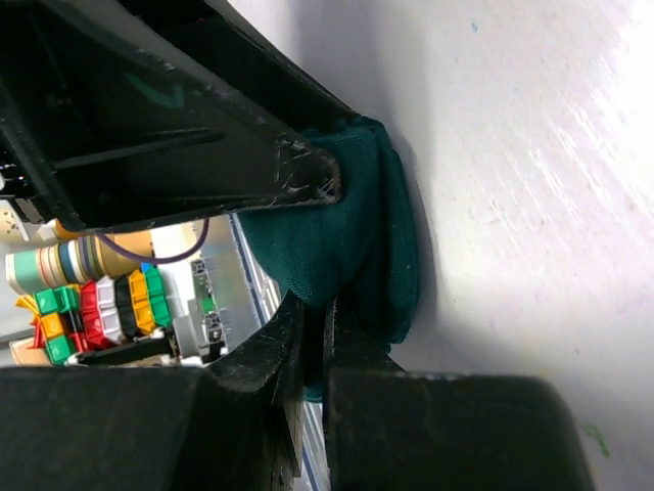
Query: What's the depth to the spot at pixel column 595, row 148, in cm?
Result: Approximately 7.1 cm.
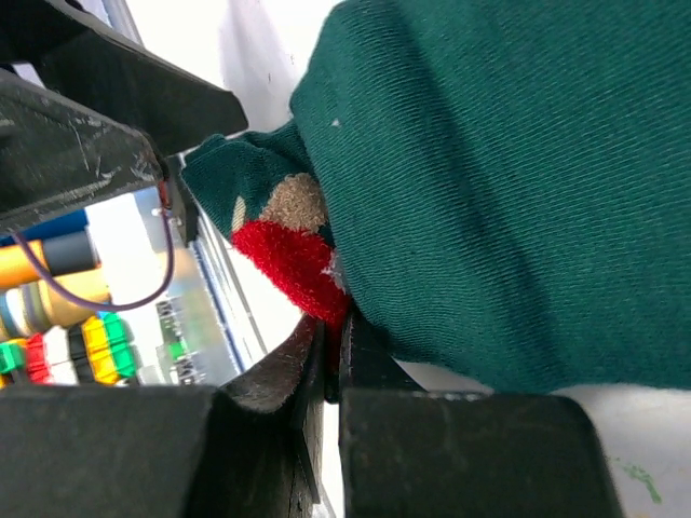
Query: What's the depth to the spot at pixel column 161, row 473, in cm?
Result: Approximately 3.1 cm.
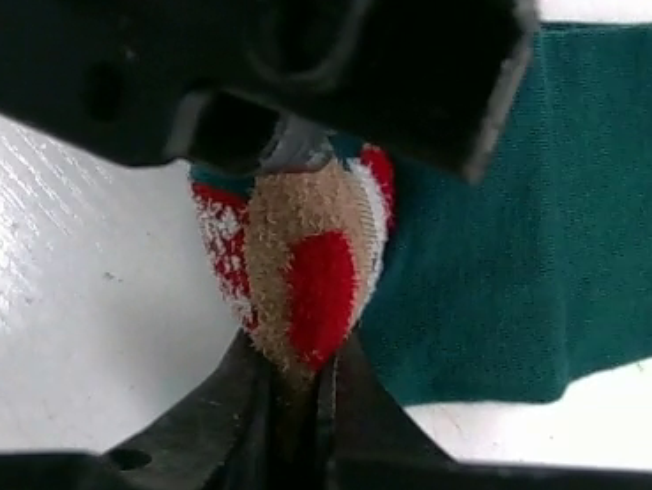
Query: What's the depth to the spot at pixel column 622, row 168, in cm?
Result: Approximately 16.7 cm.
